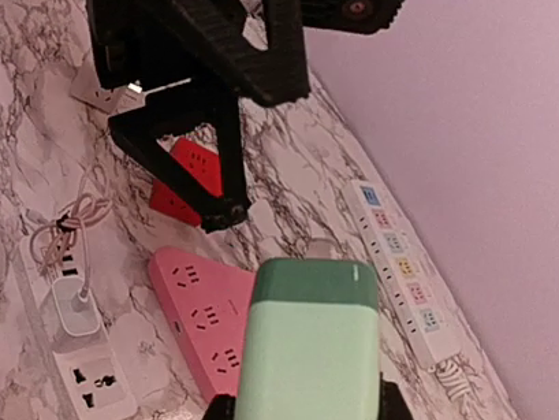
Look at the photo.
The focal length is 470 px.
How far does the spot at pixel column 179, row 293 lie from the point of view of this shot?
40.4 centimetres
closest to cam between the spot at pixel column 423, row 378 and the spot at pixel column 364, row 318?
The spot at pixel column 364, row 318
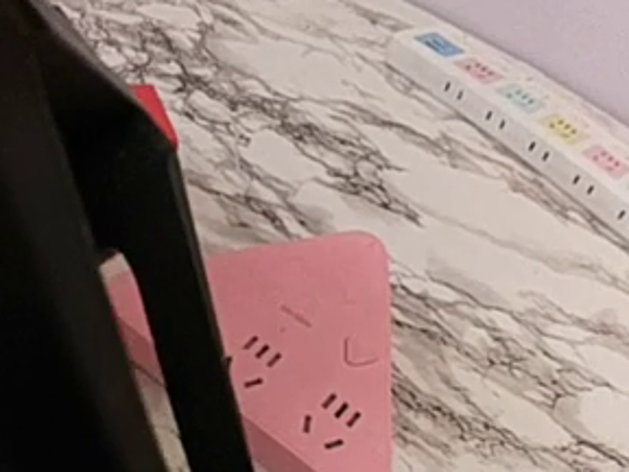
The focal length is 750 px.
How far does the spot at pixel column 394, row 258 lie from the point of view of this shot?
43.8 centimetres
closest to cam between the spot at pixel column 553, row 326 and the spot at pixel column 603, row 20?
The spot at pixel column 553, row 326
